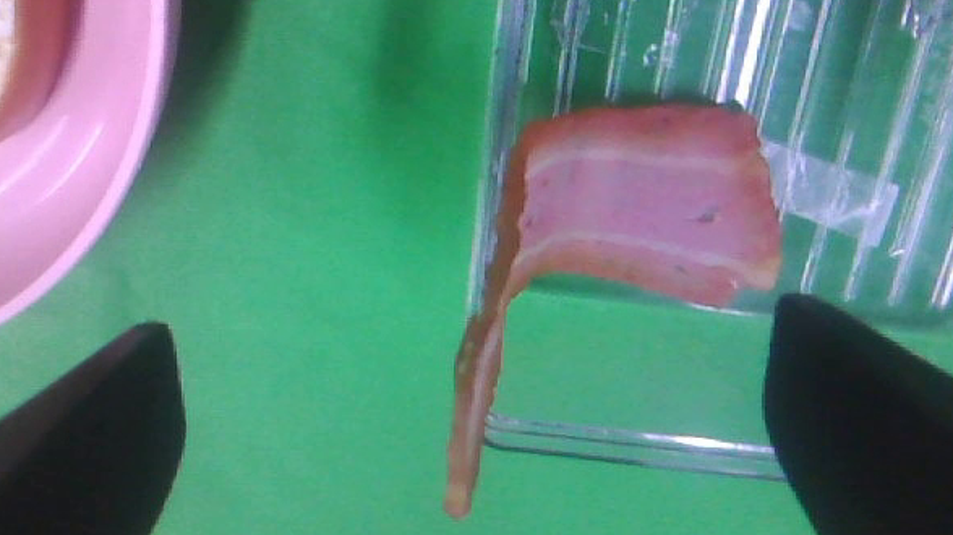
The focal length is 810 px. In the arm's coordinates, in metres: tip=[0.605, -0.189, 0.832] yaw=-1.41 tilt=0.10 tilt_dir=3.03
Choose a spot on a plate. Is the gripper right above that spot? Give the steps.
Plate: at (28, 201)
Spot straight below the gripper: (460, 368)
Offset right in the image ≈ -0.104 m
Offset up in the image ≈ -0.017 m (as if seen from straight overhead; perspective puts the point's pixel above the landing spot)
Image right, in the arm's axes = (cos(yaw), sin(yaw)) = (cos(-1.41), sin(-1.41)) = (0.160, -0.987)
Image up, in the arm's axes = (-sin(yaw), cos(yaw)) = (0.987, 0.160)
Move = offset right · image right + offset up · image up = -0.104 · (0.160, -0.987) + (-0.017) · (0.987, 0.160) = (-0.033, 0.100) m
Target = tip + move = (0.605, -0.189) + (-0.033, 0.100) = (0.572, -0.089) m
Length of the move = √((-0.033)² + 0.100²) = 0.105 m
Lined up (within 0.02 m)? 0.105 ≥ 0.02, so no
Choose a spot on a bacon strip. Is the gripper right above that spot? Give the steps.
Bacon strip: at (650, 198)
Spot straight below the gripper: (460, 368)
Offset right in the image ≈ 0.044 m
Offset up in the image ≈ -0.009 m (as if seen from straight overhead; perspective puts the point's pixel above the landing spot)
Image right, in the arm's axes = (cos(yaw), sin(yaw)) = (cos(-1.41), sin(-1.41)) = (0.160, -0.987)
Image up, in the arm's axes = (-sin(yaw), cos(yaw)) = (0.987, 0.160)
Move = offset right · image right + offset up · image up = 0.044 · (0.160, -0.987) + (-0.009) · (0.987, 0.160) = (-0.002, -0.045) m
Target = tip + move = (0.605, -0.189) + (-0.002, -0.045) = (0.603, -0.234) m
Length of the move = √((-0.002)² + (-0.045)²) = 0.045 m
Lined up (within 0.02 m)? 0.045 ≥ 0.02, so no
